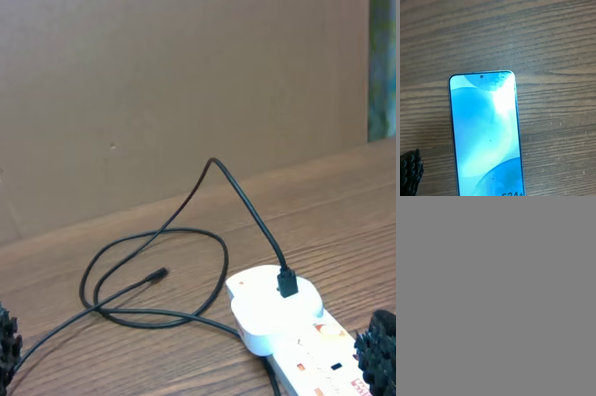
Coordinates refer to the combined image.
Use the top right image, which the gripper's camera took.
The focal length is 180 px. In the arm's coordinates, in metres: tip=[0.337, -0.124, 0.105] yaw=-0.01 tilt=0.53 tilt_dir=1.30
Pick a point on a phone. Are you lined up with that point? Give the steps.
Phone: at (486, 136)
Spot straight below the gripper: (490, 132)
Error right in the image ≈ -0.005 m
Error up in the image ≈ -0.006 m
Image right, in the arm's axes = (cos(yaw), sin(yaw)) = (cos(-0.01), sin(-0.01)) = (1.000, -0.010)
Image up, in the arm's axes = (-sin(yaw), cos(yaw)) = (0.010, 1.000)
Move = error right * image right + error up * image up = -0.005 * (1.000, -0.010) + (-0.006) * (0.010, 1.000) = (-0.005, -0.006) m
Target = tip + move = (0.337, -0.124) + (-0.005, -0.006) = (0.332, -0.130) m
Length of the move = sqrt((-0.005)^2 + (-0.006)^2) = 0.008 m
Lined up (within 0.02 m)? 0.008 < 0.02, so yes
